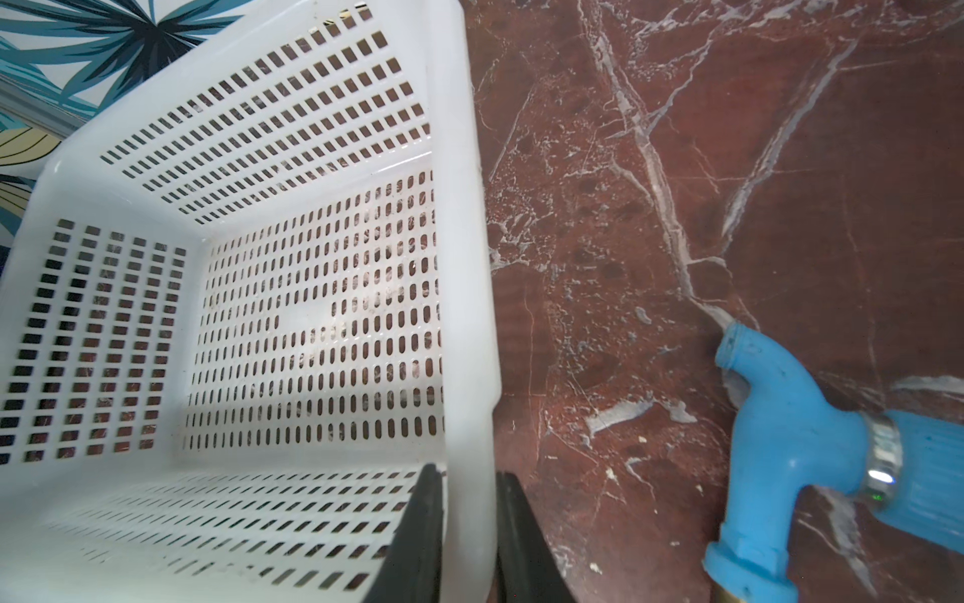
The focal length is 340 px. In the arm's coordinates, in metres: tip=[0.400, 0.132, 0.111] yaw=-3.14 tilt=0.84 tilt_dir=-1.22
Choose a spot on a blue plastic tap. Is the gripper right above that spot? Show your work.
Blue plastic tap: at (855, 448)
Going straight down, the gripper lands at: (475, 489)
Gap right in the picture ≈ 0.115 m
Gap up in the picture ≈ 0.009 m
Picture right, in the arm's axes = (cos(yaw), sin(yaw)) = (cos(-3.14), sin(-3.14)) = (-1.000, -0.002)
Picture up, in the arm's axes = (-sin(yaw), cos(yaw)) = (0.002, -1.000)
Move = gap right × picture right + gap up × picture up = 0.115 × (-1.000, -0.002) + 0.009 × (0.002, -1.000) = (-0.115, -0.009) m
New position = tip + move = (0.400, 0.132) + (-0.115, -0.009) = (0.285, 0.123) m
Length of the move = √((-0.115)² + (-0.009)²) = 0.115 m
Lined up (within 0.02 m)? 0.115 ≥ 0.02, so no
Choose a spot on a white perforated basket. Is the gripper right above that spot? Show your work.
White perforated basket: at (245, 277)
Going straight down, the gripper lands at: (475, 489)
Gap right in the picture ≈ -0.243 m
Gap up in the picture ≈ 0.121 m
Picture right, in the arm's axes = (cos(yaw), sin(yaw)) = (cos(-3.14), sin(-3.14)) = (-1.000, -0.002)
Picture up, in the arm's axes = (-sin(yaw), cos(yaw)) = (0.002, -1.000)
Move = gap right × picture right + gap up × picture up = -0.243 × (-1.000, -0.002) + 0.121 × (0.002, -1.000) = (0.243, -0.121) m
New position = tip + move = (0.400, 0.132) + (0.243, -0.121) = (0.643, 0.011) m
Length of the move = √(0.243² + (-0.121)²) = 0.271 m
Lined up (within 0.02 m)? 0.271 ≥ 0.02, so no
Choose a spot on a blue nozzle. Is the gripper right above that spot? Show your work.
Blue nozzle: at (798, 440)
Going straight down, the gripper lands at: (475, 489)
Gap right in the picture ≈ 0.101 m
Gap up in the picture ≈ 0.011 m
Picture right, in the arm's axes = (cos(yaw), sin(yaw)) = (cos(-3.14), sin(-3.14)) = (-1.000, -0.002)
Picture up, in the arm's axes = (-sin(yaw), cos(yaw)) = (0.002, -1.000)
Move = gap right × picture right + gap up × picture up = 0.101 × (-1.000, -0.002) + 0.011 × (0.002, -1.000) = (-0.101, -0.011) m
New position = tip + move = (0.400, 0.132) + (-0.101, -0.011) = (0.299, 0.121) m
Length of the move = √((-0.101)² + (-0.011)²) = 0.102 m
Lined up (within 0.02 m)? 0.102 ≥ 0.02, so no
